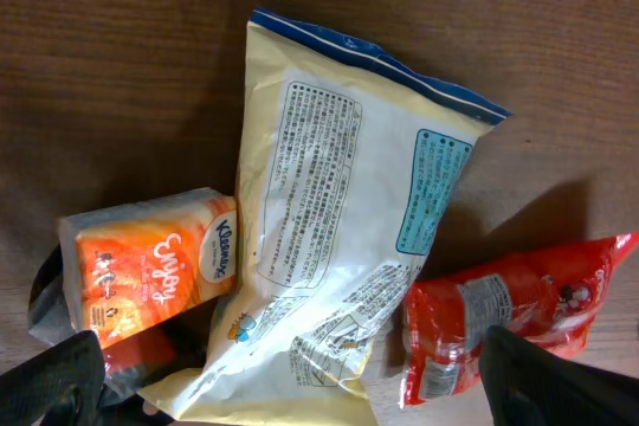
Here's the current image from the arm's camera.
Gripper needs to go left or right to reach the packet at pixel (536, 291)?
Right.
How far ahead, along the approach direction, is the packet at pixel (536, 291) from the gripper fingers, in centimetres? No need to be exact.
11 centimetres.
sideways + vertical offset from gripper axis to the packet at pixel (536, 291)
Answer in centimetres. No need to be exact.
14 centimetres to the right / 7 centimetres down.
